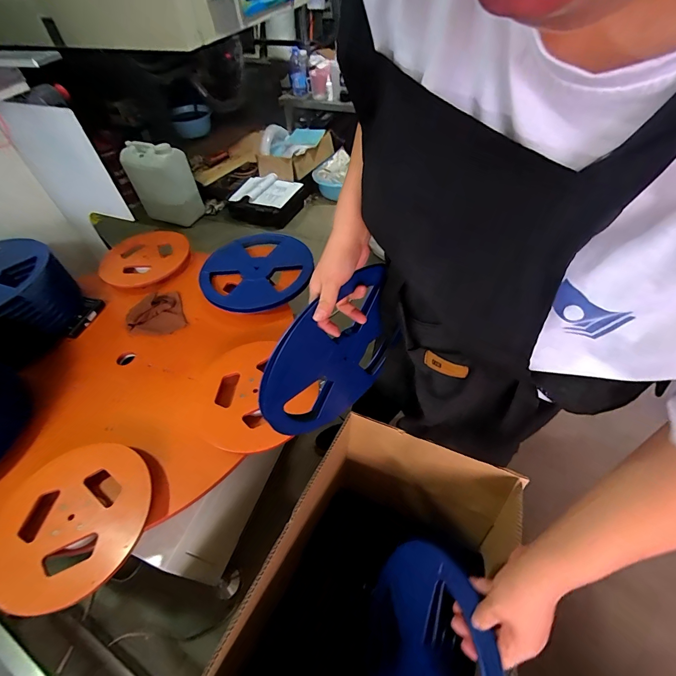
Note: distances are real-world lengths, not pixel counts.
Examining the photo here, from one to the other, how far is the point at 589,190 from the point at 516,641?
0.42m

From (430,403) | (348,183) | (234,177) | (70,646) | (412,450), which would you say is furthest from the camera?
(234,177)

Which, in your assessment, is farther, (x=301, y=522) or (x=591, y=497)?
(x=301, y=522)

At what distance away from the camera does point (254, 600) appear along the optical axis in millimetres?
496

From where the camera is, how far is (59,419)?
749 mm

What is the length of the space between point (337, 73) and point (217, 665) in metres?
2.30

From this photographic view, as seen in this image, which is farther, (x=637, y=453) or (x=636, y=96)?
(x=637, y=453)

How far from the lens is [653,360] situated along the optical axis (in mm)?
216

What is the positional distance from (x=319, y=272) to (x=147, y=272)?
0.76 meters

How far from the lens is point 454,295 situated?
29.2cm

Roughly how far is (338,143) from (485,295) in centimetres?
211.1

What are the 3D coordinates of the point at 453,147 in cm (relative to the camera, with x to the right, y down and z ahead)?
(7.5, -12.4, 23.1)

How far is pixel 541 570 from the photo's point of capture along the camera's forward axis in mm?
348

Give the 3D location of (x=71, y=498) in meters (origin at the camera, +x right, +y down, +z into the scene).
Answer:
(-0.482, 0.290, 0.645)

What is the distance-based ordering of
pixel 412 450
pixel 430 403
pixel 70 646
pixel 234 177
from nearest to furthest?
pixel 430 403
pixel 412 450
pixel 70 646
pixel 234 177

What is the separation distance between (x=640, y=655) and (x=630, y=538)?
100.2 centimetres

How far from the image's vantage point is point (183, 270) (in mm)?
1067

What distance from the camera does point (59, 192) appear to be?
911mm

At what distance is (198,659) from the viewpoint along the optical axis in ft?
2.86

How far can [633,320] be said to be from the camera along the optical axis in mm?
211

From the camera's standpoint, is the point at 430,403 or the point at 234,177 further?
the point at 234,177

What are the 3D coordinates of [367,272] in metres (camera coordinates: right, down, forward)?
(0.041, -0.093, 0.503)

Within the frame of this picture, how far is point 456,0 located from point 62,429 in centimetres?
91.2
